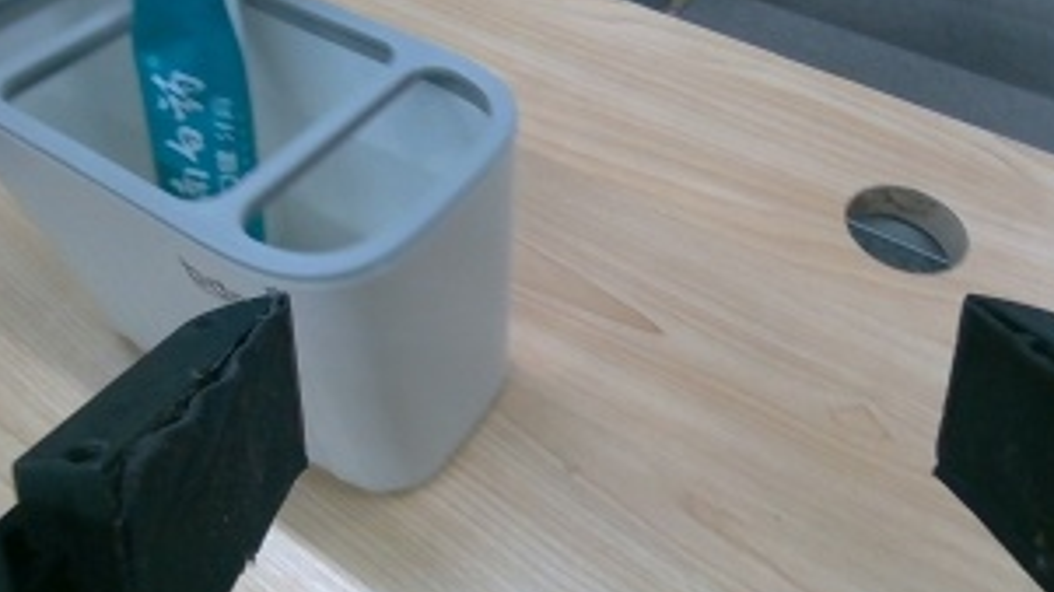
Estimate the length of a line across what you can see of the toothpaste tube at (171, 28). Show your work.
True span ≈ 2.6 cm
Edge pixels: (133, 31), (241, 23)
Span in the image = √((241 − 133)² + (31 − 23)²) = 108 px
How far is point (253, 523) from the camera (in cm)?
7.9
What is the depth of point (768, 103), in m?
0.365
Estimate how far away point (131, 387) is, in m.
0.069
